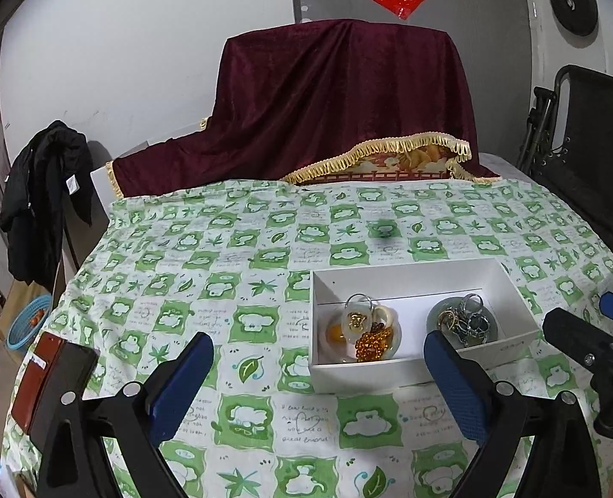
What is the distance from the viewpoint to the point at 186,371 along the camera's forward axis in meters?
0.081

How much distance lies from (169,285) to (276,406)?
0.662 ft

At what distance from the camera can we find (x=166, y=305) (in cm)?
26.2

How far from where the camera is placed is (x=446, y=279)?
0.743 feet

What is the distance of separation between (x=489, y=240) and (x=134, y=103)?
3.242 ft

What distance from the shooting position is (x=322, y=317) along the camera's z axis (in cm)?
23.3

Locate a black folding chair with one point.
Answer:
[595,150]

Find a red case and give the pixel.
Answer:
(50,380)

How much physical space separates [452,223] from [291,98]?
0.314 m

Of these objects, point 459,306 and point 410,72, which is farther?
point 410,72

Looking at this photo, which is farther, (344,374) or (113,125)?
(113,125)

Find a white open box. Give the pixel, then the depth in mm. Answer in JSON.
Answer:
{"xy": [408, 382], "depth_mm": 166}

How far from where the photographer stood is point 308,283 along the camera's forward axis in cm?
27.3

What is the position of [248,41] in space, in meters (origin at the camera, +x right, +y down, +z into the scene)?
(-0.104, -0.356, 0.336)

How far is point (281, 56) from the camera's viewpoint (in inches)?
13.51

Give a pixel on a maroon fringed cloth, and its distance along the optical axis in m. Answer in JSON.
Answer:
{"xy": [340, 103], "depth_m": 0.388}

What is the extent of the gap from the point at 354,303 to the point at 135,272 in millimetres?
305

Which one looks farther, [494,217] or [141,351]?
[494,217]

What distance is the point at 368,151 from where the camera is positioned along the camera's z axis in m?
0.441

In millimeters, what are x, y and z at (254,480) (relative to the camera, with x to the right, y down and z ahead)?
(-38, 156, 123)

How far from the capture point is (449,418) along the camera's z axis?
0.142m
